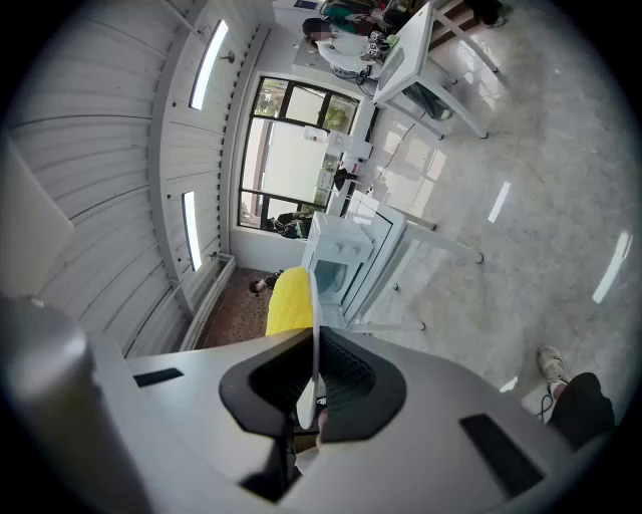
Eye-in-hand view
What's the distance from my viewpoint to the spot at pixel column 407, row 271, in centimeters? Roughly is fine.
Around 135 centimeters
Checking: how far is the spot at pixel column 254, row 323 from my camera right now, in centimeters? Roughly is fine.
Around 283 centimeters
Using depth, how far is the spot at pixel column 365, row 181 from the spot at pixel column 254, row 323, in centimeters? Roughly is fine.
Around 356 centimeters
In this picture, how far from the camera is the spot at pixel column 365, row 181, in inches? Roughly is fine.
Around 102 inches
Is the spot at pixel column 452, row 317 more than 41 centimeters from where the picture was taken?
Yes
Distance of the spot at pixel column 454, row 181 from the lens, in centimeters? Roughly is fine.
Around 95 centimeters
